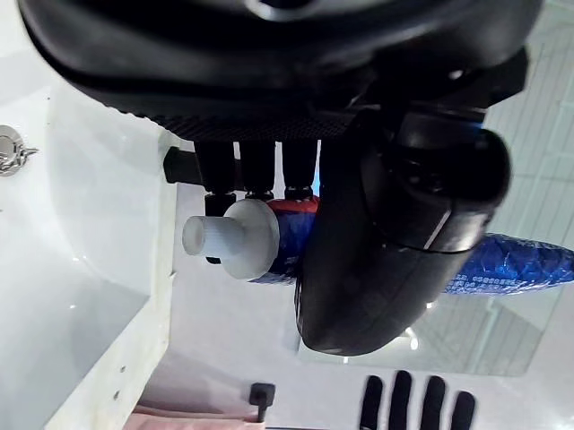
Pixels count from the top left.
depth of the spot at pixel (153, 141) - 15.8 in.
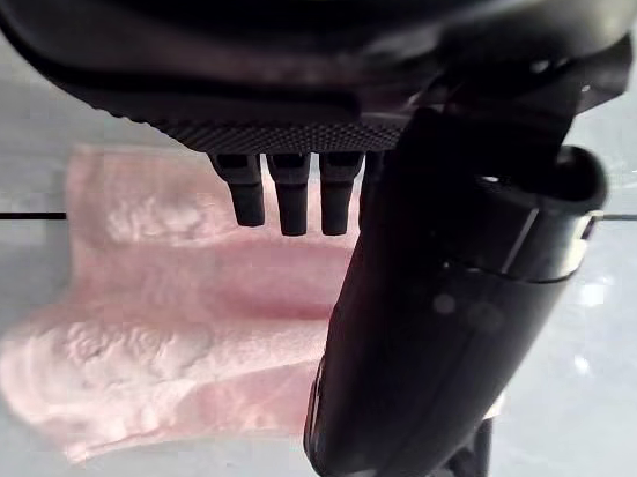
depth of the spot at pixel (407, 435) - 2.4 in.
